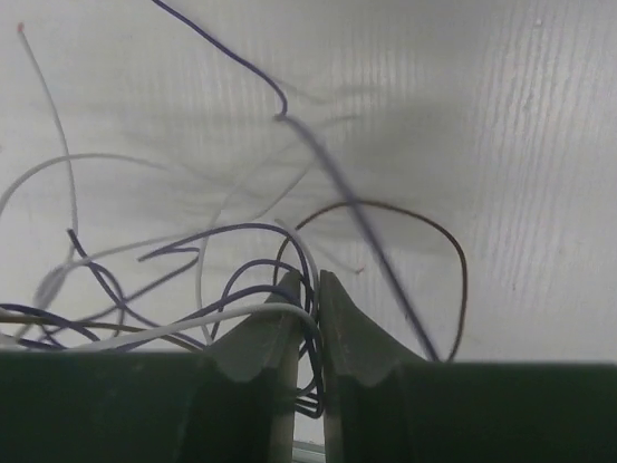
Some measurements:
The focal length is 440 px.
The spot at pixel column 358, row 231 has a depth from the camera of 20.6 centimeters.
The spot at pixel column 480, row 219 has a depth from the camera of 19.0 centimeters.
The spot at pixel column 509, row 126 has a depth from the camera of 17.6 centimeters.
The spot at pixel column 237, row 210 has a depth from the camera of 21.8 centimeters.
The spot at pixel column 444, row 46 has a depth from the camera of 17.3 centimeters.
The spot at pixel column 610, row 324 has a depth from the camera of 19.1 centimeters.
